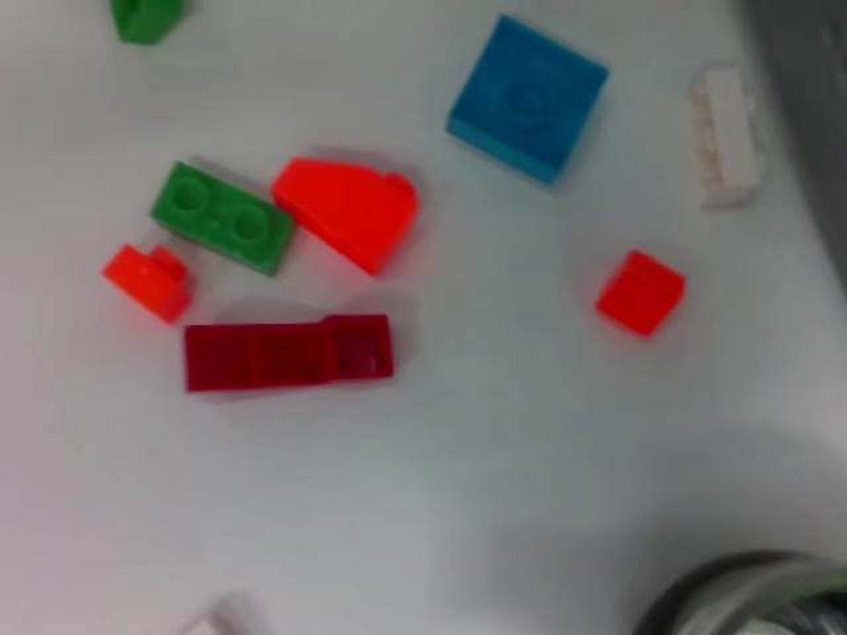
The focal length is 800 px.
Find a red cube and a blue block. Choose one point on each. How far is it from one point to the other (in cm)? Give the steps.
Red cube: at (645, 290), depth ≈ 20.1 cm
Blue block: at (524, 105), depth ≈ 20.7 cm
Difference in the image plane ≈ 5.6 cm
Depth difference = 20.7 - 20.1 = 0.6 cm
Straight-line distance = sqrt(difference in the image plane^2 + depth difference^2) = sqrt(5.6^2 + 0.6^2) = 5.6 cm
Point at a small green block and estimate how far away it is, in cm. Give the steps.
Position in the image: (201, 208)
Edge pixels: (163, 190), (285, 247)
Size in pixels = sqrt((285 - 163)^2 + (247 - 190)^2) = 135 px
Real size ≈ 3.2 cm
Distance from the camera = focal length * real size / size in pixels = 800 * 3.2 / 135 = 19.0 cm
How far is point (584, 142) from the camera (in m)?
0.218
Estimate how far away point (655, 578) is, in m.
0.201
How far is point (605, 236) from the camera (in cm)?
21.4
